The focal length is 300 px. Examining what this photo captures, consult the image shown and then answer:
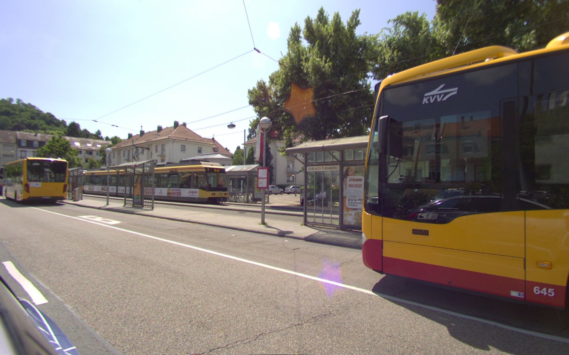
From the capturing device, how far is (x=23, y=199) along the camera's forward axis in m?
20.1

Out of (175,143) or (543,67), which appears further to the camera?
(175,143)

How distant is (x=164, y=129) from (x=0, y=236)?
214 feet

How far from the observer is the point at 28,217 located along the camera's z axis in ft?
41.7

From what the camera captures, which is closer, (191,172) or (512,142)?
(512,142)

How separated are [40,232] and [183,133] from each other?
57382 millimetres

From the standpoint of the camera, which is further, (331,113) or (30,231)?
(331,113)

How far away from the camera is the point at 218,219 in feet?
37.4

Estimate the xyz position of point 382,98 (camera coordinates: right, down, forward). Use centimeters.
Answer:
(145, -108, 419)

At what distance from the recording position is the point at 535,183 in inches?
114

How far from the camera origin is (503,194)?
3.12 metres

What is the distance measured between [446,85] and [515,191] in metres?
1.39

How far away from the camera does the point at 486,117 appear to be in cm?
327

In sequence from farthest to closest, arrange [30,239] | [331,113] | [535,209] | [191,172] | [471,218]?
[191,172] > [331,113] > [30,239] > [471,218] > [535,209]

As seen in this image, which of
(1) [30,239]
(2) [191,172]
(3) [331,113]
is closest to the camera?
(1) [30,239]

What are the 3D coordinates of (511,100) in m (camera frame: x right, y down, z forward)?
(2.44, -0.78, 3.11)

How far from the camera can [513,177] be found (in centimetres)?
308

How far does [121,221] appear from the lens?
11.2 meters

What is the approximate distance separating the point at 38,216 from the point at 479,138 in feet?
53.2

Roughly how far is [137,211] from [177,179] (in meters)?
8.88

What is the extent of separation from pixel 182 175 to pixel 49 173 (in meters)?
9.89

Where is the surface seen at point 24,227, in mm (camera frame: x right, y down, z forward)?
(-8386, 1620, 9685)

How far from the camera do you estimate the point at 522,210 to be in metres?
2.99
